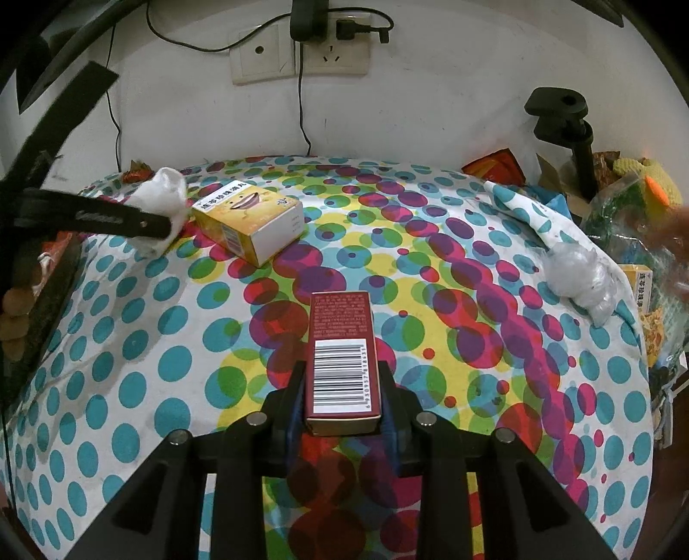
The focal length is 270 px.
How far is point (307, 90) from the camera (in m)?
0.248
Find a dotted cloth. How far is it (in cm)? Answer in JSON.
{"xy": [183, 339], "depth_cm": 14.3}
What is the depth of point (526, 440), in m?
0.099
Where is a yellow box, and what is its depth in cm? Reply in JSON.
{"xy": [252, 220], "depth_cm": 16.8}
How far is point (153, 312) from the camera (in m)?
0.156
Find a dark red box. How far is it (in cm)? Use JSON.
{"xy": [343, 393], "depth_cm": 9.5}
